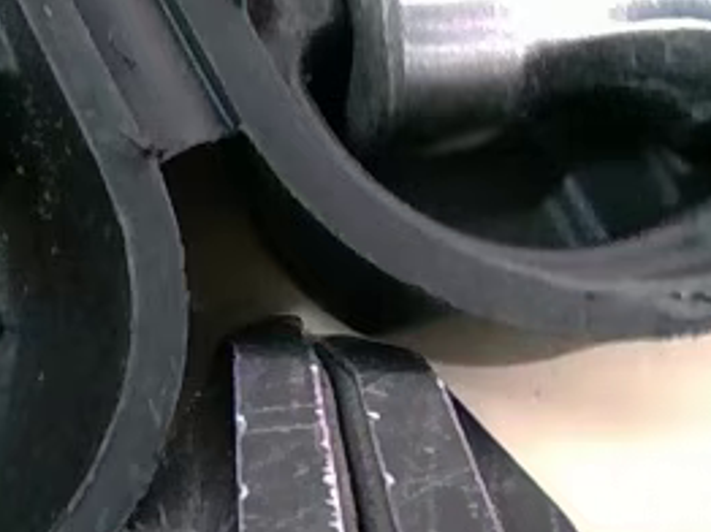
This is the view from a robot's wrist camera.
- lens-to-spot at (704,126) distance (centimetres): 10.9
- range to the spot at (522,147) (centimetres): 11.1
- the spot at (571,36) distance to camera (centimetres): 10.1
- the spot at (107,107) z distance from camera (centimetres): 8.6
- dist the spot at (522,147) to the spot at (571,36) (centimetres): 1.4
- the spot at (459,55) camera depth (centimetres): 9.7
